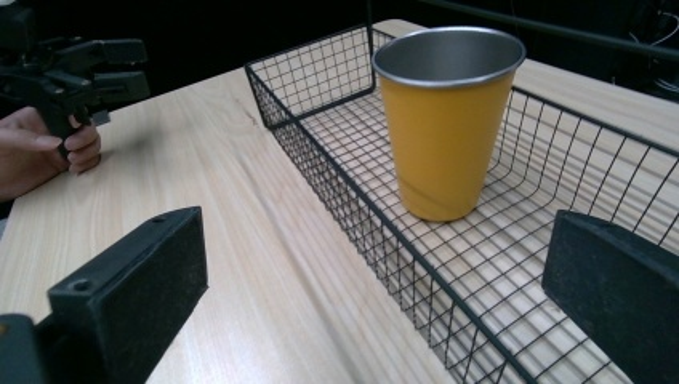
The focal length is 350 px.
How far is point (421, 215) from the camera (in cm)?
25.3
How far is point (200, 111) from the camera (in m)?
0.464
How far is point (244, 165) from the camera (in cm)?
35.2
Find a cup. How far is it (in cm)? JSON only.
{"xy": [444, 130], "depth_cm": 19.2}
